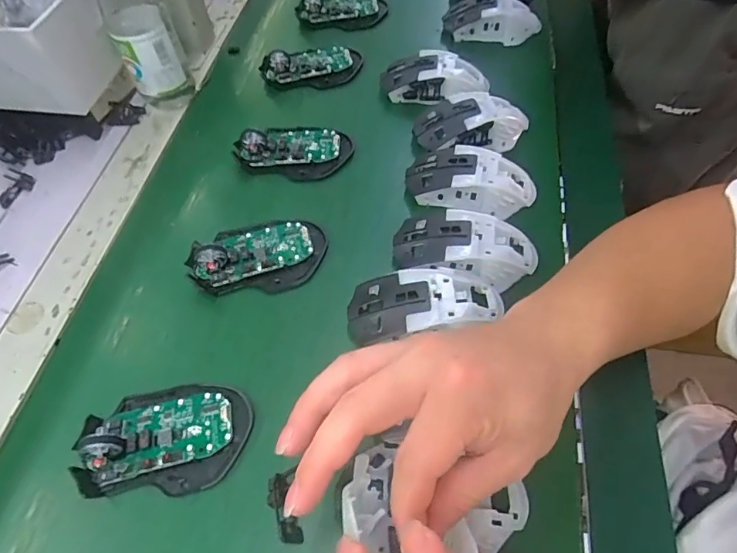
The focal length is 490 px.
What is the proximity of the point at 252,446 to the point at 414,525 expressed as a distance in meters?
0.18

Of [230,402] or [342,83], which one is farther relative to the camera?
[342,83]

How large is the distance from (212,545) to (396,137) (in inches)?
15.69

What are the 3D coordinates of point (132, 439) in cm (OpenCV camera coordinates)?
(-16.3, 11.3, 33.9)

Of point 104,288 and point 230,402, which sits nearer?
point 230,402

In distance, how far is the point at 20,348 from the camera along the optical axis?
0.40 metres

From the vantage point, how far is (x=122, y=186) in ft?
1.62

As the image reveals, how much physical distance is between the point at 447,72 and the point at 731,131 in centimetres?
30.9

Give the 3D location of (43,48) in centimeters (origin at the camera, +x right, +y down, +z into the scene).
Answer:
(-28.2, -19.8, 42.7)

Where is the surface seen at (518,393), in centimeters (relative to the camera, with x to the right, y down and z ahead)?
(6.7, 5.2, 22.0)

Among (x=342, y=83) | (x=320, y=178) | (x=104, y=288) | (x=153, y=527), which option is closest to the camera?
(x=153, y=527)

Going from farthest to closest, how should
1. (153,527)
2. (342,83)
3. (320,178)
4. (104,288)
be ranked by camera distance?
1. (342,83)
2. (320,178)
3. (104,288)
4. (153,527)

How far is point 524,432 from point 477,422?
2.6cm

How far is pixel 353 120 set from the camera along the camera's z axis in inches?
20.27

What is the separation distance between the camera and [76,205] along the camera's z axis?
0.48 metres

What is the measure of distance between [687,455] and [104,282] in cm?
51.3

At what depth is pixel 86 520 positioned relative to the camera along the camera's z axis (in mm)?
323

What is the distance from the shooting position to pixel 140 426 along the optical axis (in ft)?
1.13

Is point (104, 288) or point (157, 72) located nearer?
point (104, 288)

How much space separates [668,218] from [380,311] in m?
0.21

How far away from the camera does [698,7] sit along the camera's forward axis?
0.46m

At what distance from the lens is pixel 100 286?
42.5cm

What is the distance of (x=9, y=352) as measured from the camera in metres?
0.39
